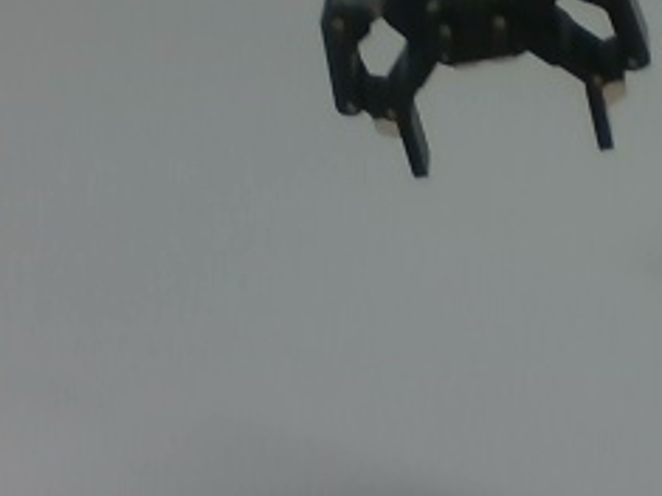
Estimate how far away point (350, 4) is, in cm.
79.4
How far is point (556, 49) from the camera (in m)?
0.785
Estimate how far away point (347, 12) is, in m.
0.793
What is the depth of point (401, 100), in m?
0.813
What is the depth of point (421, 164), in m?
0.839
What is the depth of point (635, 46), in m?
0.787
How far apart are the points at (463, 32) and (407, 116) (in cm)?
5.9
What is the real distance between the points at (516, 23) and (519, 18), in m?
0.003
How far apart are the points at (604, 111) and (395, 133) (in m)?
0.102
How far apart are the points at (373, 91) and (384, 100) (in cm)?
0.8
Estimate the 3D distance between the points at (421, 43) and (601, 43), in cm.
8.7
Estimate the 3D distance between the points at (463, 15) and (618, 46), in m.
0.073
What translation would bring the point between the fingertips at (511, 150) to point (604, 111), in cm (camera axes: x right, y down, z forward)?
4.3, -2.0, -2.6
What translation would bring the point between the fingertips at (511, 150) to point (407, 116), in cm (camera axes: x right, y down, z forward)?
-5.1, -1.7, -1.7
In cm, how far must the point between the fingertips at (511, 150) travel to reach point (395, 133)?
5.8
